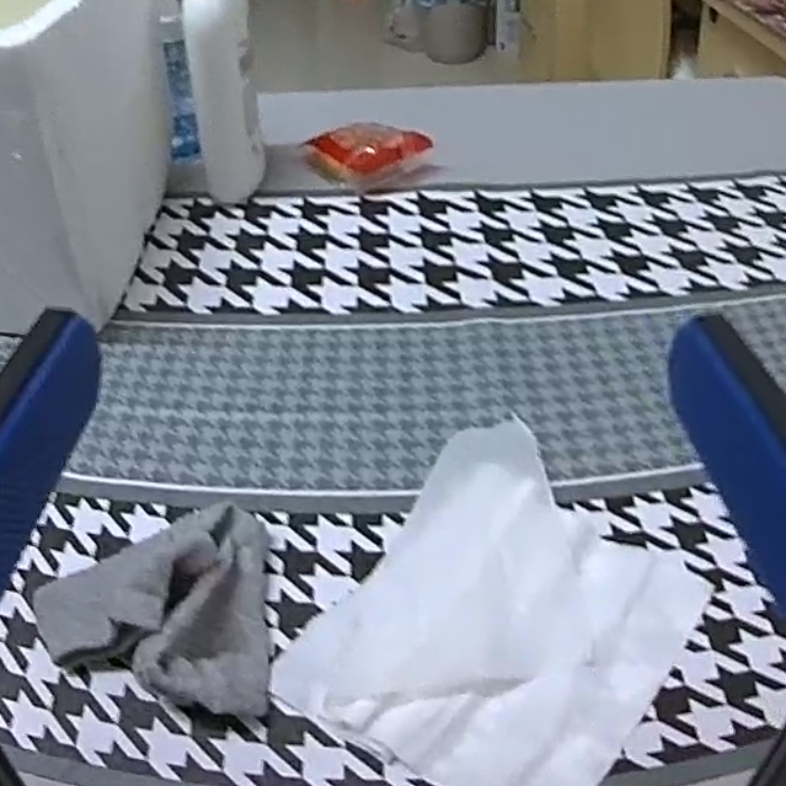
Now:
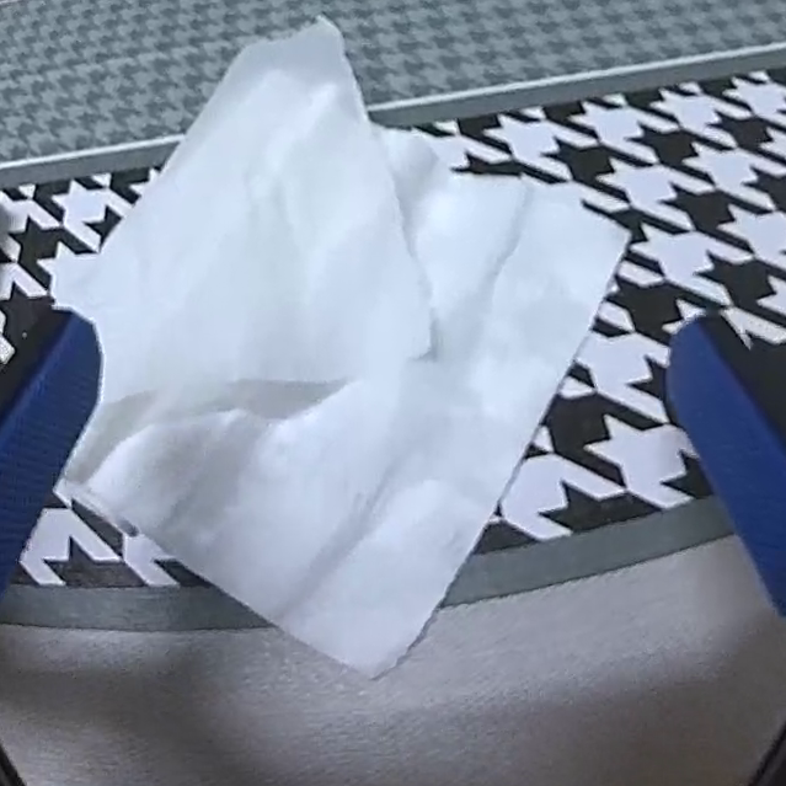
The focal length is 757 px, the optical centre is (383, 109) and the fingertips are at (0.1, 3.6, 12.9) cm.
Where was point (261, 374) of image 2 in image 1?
[483, 673]
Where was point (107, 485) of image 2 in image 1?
[381, 736]
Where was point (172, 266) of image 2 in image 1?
[426, 603]
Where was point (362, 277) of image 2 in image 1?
[547, 613]
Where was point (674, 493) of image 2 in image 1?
[726, 743]
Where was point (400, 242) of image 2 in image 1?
[573, 593]
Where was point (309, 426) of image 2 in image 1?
[511, 702]
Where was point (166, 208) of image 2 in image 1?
[416, 561]
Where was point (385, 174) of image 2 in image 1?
[565, 546]
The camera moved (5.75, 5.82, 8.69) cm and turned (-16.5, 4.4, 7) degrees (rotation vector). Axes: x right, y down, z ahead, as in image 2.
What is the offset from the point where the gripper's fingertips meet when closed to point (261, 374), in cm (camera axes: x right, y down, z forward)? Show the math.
Match in image 1: (483, 673)
Lens distortion: too large to triangulate
Estimated depth ≈ 13.8 cm
Right of the camera ≈ -2.3 cm
Down from the camera ≈ 5.1 cm
Offset = (right, down, depth) − fingertips = (-2.3, 5.1, 13.8) − (0.1, 3.6, 12.9) = (-2.4, 1.5, 0.9) cm
Would closing now pinch that exact spot? maybe
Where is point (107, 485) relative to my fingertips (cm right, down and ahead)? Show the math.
Match in image 1: (381, 736)
Lens distortion: too large to triangulate
Estimated depth ≈ 12.3 cm
Right of the camera ≈ -5.2 cm
Down from the camera ≈ 7.1 cm
Offset = (right, down, depth) − fingertips = (-5.2, 7.1, 12.3) − (0.1, 3.6, 12.9) = (-5.3, 3.5, -0.6) cm
Would closing now pinch that exact spot? no
